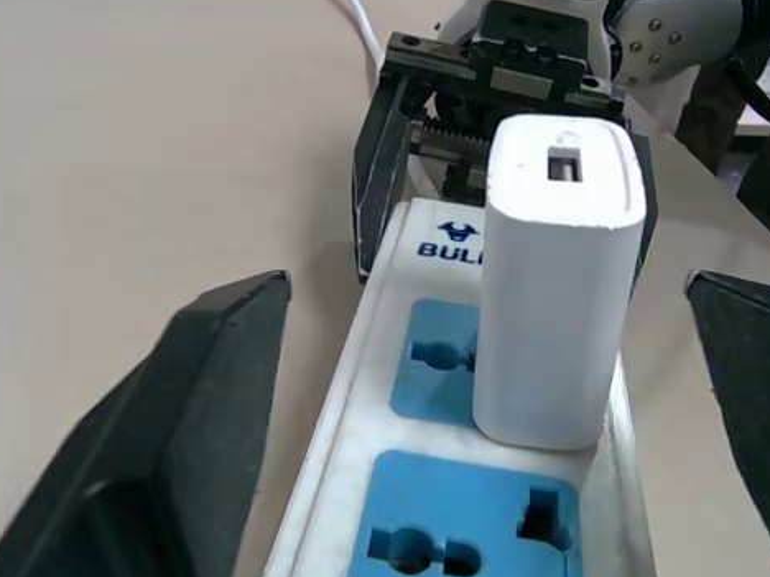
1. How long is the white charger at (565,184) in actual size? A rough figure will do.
Roughly 56 mm at its longest.
